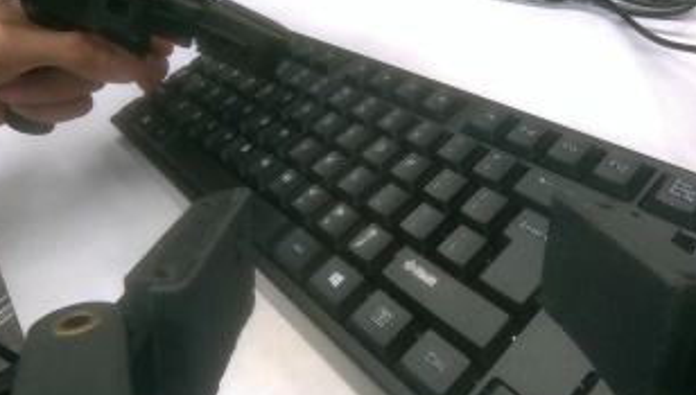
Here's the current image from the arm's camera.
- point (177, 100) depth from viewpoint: 30.4cm
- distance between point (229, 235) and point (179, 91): 25.6cm
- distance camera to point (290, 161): 23.4cm
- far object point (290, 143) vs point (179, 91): point (179, 91)
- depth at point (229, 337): 8.5cm
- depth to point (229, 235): 8.6cm
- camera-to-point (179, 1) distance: 21.3cm
